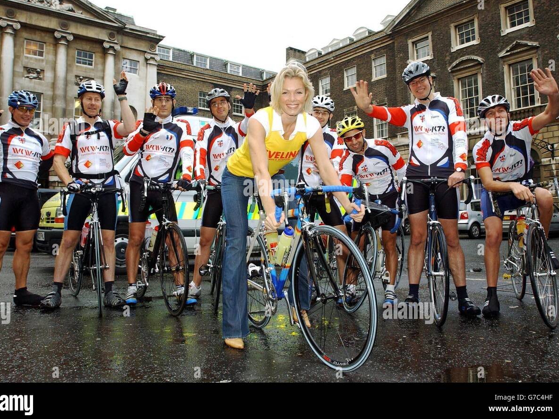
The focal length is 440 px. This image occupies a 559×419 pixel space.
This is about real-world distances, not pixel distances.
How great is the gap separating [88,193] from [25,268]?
1160 millimetres

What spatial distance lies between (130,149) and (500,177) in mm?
4164

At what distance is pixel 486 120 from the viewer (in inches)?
185

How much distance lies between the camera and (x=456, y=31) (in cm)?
2971

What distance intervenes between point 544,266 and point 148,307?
4.04 meters

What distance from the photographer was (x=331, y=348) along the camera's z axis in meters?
2.88

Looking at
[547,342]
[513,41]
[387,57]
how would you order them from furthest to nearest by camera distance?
1. [387,57]
2. [513,41]
3. [547,342]

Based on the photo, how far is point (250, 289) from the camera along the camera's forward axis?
3958mm

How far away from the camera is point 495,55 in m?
27.4

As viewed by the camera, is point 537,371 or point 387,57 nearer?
point 537,371

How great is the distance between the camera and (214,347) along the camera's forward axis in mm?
3327

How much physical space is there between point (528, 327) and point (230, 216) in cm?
271

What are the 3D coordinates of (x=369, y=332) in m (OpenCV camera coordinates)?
(0.51, 0.70, 2.55)

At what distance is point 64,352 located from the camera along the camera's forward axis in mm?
3184

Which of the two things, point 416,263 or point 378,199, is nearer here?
point 416,263

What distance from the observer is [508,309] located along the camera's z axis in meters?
4.59

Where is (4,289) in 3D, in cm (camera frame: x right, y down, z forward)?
(-392, 114, 624)

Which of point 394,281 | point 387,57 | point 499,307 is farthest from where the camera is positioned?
point 387,57

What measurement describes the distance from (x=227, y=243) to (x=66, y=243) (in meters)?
2.60

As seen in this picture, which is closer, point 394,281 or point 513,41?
point 394,281

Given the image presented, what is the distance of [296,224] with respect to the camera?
126 inches

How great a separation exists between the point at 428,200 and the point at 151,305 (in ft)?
10.7

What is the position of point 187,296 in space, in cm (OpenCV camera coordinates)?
(-93, 89, 448)
